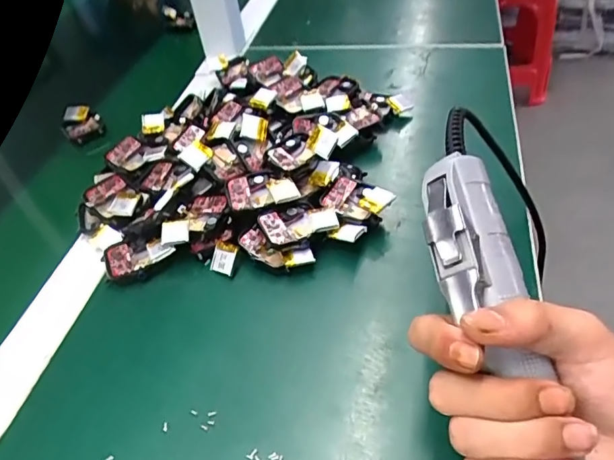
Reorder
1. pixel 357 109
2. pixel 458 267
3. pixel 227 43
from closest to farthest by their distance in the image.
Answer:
pixel 458 267
pixel 357 109
pixel 227 43

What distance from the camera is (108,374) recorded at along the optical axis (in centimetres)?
29.6

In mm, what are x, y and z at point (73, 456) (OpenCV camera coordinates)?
(-124, 121, 259)

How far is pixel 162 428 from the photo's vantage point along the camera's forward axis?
0.27 metres

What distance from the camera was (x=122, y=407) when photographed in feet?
0.92

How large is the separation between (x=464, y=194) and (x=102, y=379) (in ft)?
0.76

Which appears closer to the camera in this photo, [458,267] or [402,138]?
[458,267]

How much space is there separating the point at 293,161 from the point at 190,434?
202mm

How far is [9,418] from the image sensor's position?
0.928ft

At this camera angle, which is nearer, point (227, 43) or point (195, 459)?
point (195, 459)

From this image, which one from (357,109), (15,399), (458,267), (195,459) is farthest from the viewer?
(357,109)

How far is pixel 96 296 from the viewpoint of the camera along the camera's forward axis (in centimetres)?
33.4

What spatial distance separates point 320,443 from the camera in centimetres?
25.5

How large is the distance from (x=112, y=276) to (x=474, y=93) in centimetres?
52.9

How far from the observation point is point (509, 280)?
0.712 ft

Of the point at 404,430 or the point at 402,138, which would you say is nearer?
the point at 404,430

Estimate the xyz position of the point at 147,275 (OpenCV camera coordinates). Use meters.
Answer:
(-0.112, 0.032, 0.343)

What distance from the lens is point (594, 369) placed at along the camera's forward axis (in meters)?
0.20

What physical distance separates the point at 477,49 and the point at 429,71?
0.12m

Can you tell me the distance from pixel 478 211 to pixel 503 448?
0.10 metres

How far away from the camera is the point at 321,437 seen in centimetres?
25.7

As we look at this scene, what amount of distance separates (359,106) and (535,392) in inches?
12.20

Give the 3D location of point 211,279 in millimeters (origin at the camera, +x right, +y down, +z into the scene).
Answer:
(-67, 35, 341)
